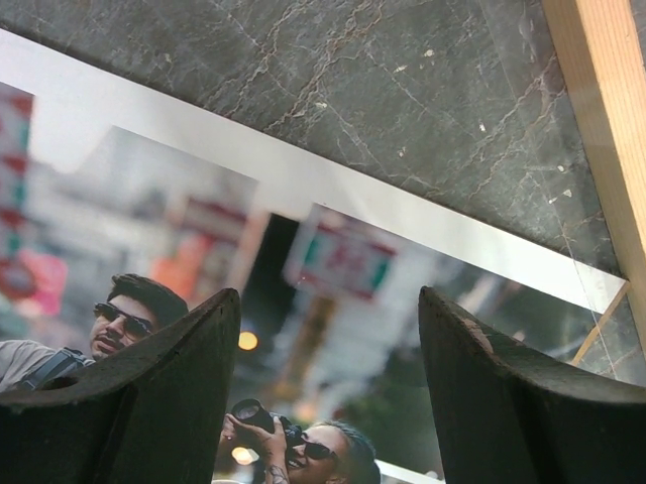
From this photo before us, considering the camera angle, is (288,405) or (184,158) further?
(288,405)

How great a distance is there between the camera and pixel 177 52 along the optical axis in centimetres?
15.0

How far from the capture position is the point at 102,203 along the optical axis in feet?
0.538

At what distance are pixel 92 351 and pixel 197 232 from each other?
7.3 cm

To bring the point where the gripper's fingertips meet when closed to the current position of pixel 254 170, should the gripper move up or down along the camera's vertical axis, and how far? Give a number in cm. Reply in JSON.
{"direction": "up", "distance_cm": 4.4}

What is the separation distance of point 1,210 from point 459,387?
17.2 centimetres

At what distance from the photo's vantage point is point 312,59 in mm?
150

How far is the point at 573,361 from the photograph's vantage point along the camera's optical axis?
18.2 centimetres

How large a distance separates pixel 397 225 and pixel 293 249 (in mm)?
41

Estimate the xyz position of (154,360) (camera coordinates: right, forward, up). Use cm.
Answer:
(-3.3, 8.7, -2.3)

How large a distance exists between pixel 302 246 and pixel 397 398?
81 millimetres

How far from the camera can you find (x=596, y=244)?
171 millimetres

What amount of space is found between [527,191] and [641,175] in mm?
36

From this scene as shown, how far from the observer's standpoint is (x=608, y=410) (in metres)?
0.046

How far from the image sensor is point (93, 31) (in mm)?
148

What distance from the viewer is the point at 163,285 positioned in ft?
0.574

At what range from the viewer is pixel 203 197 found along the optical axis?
0.533ft

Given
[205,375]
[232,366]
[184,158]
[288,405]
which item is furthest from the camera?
[288,405]

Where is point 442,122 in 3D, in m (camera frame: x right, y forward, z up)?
(0.043, 0.156, 0.043)

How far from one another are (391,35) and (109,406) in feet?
0.450

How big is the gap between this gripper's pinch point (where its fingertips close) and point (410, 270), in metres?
0.040

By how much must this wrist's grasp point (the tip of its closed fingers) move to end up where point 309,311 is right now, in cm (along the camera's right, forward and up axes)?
(-0.7, 2.8, -0.9)

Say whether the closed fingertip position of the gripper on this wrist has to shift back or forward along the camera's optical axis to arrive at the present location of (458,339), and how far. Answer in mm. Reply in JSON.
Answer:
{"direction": "back", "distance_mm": 50}

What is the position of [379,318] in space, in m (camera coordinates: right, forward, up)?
(0.023, 0.178, -0.031)

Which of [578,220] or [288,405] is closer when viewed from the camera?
[578,220]

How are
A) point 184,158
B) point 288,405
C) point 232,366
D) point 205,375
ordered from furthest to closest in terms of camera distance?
point 288,405 > point 184,158 > point 232,366 > point 205,375

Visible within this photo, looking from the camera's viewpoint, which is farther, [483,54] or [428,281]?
[428,281]
